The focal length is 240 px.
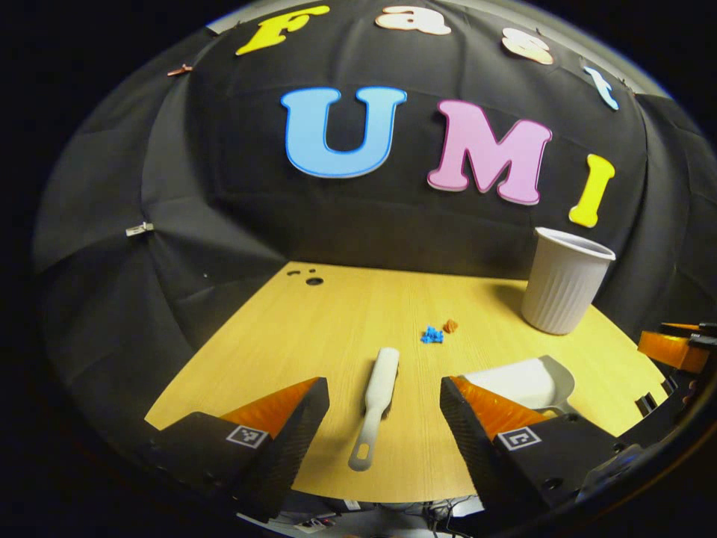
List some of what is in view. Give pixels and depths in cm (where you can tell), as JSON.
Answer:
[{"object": "small broom", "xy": [376, 408]}, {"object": "wooden desktop", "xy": [323, 321], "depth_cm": 45.0}]

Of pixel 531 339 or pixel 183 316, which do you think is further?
pixel 183 316

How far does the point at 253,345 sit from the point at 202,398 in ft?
0.494

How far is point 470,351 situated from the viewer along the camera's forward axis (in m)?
0.346

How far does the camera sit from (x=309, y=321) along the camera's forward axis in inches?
17.65

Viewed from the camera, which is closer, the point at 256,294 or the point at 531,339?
the point at 531,339

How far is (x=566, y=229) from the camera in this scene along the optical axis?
0.511m

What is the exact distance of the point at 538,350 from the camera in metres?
0.317

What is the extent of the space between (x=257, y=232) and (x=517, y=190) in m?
0.731

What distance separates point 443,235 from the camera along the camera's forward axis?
0.595 metres

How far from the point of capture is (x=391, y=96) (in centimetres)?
42.5

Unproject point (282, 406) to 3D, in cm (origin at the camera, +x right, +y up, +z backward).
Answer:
(-4.0, -7.7, -9.8)

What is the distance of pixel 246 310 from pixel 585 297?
27.72 inches

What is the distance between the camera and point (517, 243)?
0.573 m

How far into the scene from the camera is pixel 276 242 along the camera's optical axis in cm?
65.8

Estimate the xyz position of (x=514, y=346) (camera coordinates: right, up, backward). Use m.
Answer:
(0.276, -0.158, -0.341)

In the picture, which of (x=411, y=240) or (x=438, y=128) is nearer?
(x=438, y=128)

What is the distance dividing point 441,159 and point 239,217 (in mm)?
574
